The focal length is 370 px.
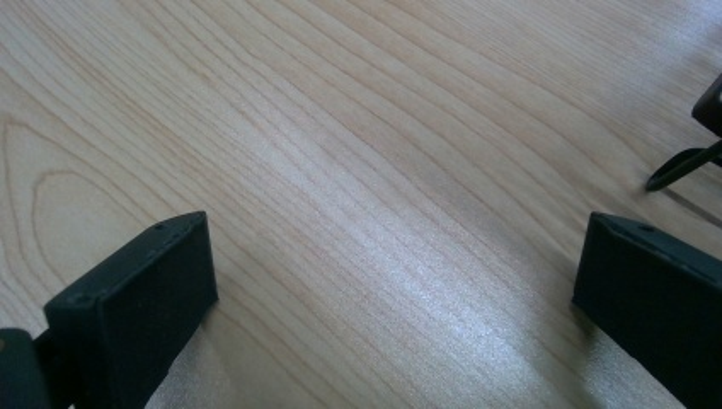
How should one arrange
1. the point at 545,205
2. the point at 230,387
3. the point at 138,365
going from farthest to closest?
the point at 545,205
the point at 230,387
the point at 138,365

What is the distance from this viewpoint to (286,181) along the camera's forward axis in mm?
111

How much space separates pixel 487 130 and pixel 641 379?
0.252 feet

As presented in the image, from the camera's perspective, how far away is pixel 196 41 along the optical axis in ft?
0.452

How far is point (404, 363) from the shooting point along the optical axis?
0.291 feet

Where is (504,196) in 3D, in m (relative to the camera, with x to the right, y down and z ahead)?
(0.042, -0.002, 0.108)

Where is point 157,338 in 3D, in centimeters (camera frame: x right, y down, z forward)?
(-3.6, 2.4, 6.5)

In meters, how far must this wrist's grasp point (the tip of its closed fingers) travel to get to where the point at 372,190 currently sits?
0.012

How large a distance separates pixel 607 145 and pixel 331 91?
0.091 m

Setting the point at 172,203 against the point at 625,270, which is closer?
the point at 625,270

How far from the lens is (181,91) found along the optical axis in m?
0.127

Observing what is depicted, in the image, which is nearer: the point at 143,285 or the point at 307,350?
the point at 143,285

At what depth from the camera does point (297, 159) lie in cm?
11.4

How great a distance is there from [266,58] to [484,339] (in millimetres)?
116

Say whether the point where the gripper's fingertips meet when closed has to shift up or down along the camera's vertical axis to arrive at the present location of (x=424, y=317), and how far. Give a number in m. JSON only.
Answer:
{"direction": "down", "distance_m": 0.022}

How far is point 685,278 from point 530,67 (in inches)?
3.73

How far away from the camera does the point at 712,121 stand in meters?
0.084

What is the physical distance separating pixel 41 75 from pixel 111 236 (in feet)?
0.243

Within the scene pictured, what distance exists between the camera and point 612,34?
13.9cm

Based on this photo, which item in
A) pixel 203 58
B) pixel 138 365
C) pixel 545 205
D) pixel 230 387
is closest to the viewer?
pixel 138 365

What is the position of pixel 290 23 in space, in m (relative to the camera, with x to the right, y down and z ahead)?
(-0.027, -0.070, 0.142)

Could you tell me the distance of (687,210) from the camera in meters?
0.106

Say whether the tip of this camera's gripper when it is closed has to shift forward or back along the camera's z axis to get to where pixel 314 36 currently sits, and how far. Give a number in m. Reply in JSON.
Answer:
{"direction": "forward", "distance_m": 0.026}

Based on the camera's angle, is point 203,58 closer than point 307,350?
No

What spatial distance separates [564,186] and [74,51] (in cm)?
17.6

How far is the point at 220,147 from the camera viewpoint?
11.6 centimetres

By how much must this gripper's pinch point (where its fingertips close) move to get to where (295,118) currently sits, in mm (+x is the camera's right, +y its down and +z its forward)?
(-30, -35, 9)
